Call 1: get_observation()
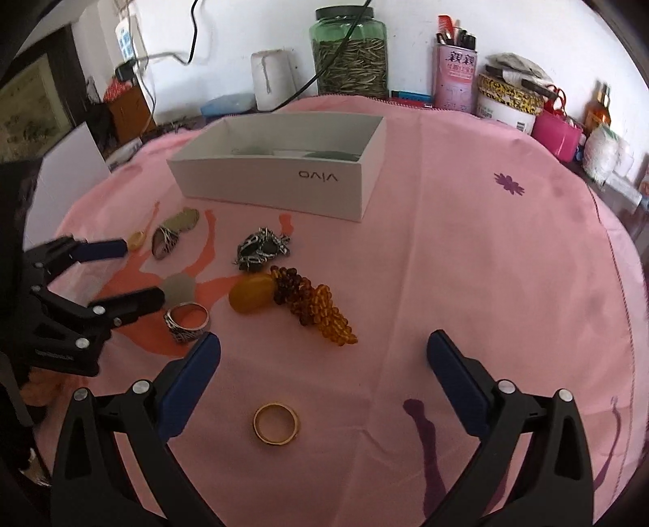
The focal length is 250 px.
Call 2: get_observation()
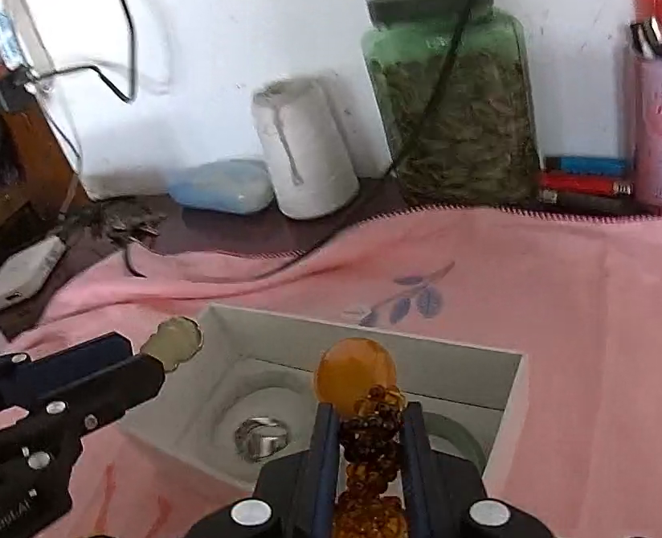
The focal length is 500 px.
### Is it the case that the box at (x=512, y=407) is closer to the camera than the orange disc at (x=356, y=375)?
no

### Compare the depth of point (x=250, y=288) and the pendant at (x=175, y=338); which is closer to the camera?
the pendant at (x=175, y=338)

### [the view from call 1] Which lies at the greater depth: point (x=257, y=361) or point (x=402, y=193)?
point (x=402, y=193)

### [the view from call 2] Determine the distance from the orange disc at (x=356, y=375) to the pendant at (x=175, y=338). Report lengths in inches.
3.9 inches

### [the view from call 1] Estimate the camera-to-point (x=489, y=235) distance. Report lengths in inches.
5.8 inches

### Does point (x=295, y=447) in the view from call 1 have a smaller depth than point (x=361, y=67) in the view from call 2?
yes

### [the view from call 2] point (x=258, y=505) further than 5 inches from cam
no

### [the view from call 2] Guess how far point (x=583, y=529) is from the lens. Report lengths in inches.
6.4 inches

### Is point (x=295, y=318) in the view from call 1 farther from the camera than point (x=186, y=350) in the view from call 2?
no

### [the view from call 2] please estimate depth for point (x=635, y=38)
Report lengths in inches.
9.8 inches

